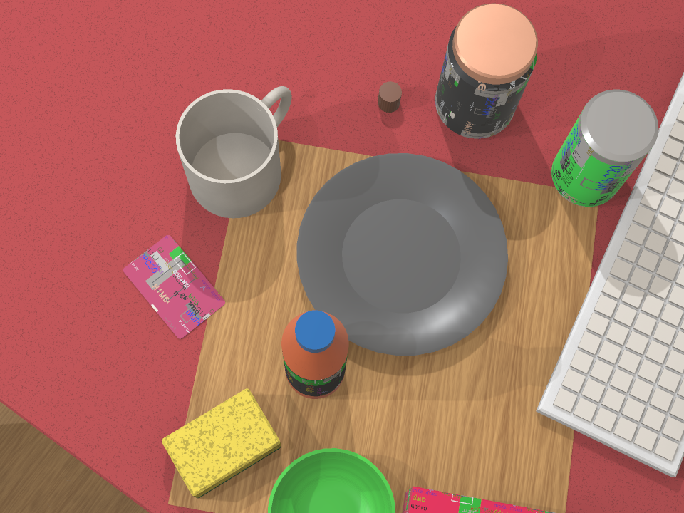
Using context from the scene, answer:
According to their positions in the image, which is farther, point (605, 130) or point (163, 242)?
point (163, 242)

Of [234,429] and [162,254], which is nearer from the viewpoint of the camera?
[234,429]

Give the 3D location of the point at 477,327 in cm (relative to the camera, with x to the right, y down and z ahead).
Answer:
(12.1, 6.3, 93.0)

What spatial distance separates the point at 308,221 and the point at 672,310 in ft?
1.111

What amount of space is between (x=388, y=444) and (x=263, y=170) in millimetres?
263

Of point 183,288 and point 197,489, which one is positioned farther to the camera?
point 183,288

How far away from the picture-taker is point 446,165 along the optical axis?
3.194 feet

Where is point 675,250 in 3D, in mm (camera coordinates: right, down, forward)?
(305, -6, 954)

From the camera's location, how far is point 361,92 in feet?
3.319

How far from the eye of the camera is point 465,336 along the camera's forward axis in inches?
36.49

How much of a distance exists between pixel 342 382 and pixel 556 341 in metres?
0.198

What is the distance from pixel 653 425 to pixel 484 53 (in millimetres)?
354

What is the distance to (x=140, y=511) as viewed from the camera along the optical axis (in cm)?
151.6

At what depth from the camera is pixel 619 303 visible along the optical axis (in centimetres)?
94.1

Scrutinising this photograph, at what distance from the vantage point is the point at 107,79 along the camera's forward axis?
100.9cm

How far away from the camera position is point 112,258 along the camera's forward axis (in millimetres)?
957

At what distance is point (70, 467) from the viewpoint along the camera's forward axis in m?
1.531
